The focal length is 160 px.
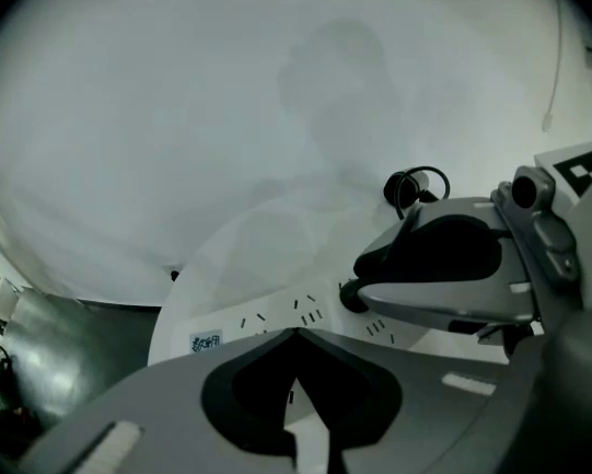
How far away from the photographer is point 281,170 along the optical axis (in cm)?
37.1

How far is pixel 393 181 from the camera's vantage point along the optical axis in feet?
0.957

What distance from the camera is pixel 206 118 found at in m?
0.273

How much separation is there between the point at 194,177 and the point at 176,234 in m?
0.201

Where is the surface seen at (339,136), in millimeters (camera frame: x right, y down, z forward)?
(97, -225, 332)

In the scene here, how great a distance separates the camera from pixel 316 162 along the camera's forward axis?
1.202ft

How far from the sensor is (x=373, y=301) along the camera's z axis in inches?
3.16

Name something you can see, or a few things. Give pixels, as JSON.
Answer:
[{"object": "power strip", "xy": [263, 322]}]

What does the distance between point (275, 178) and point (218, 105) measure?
200mm

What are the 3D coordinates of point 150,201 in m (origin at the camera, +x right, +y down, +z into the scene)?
(-0.402, -0.103, 0.365)

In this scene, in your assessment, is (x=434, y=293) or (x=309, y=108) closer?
(x=434, y=293)

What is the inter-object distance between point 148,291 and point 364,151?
3.205ft

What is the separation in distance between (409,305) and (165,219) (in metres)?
0.562

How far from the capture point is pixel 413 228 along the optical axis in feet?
0.300

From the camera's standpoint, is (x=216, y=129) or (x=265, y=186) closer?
(x=216, y=129)

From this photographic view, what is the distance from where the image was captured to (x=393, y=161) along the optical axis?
0.372m

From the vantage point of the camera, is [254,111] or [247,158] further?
[247,158]

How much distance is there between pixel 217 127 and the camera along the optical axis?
290 millimetres
